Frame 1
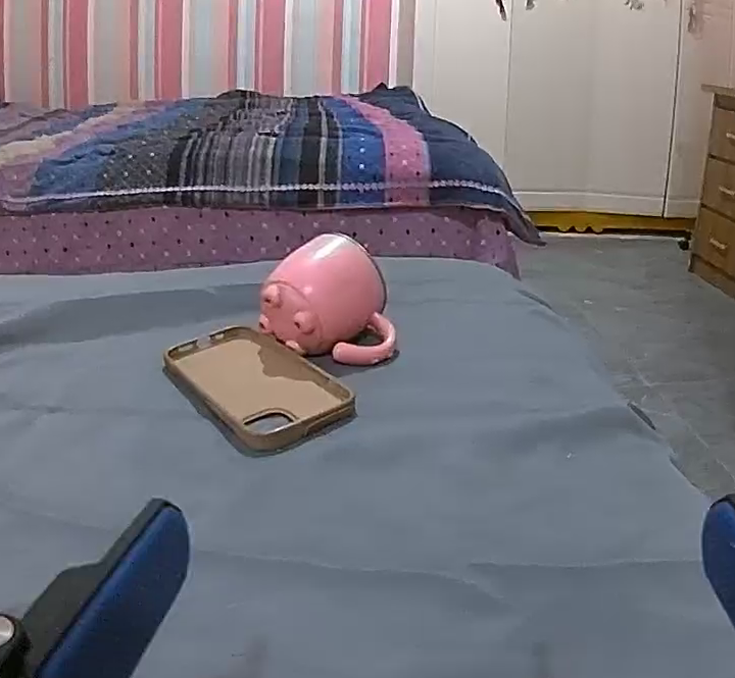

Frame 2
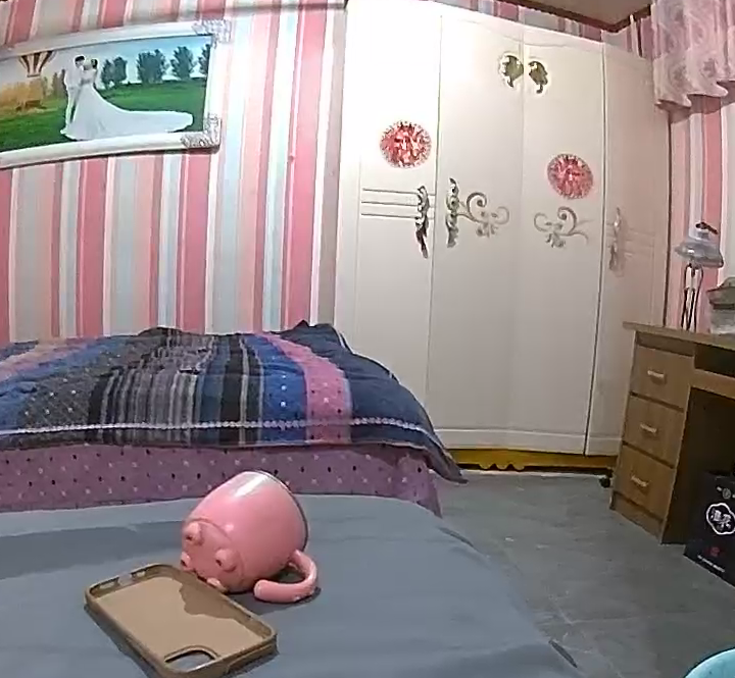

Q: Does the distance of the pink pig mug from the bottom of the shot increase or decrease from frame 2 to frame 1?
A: Increase.
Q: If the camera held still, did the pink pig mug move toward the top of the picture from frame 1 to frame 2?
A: No.
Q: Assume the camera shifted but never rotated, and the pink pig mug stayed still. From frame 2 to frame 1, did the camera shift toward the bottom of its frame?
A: Yes.
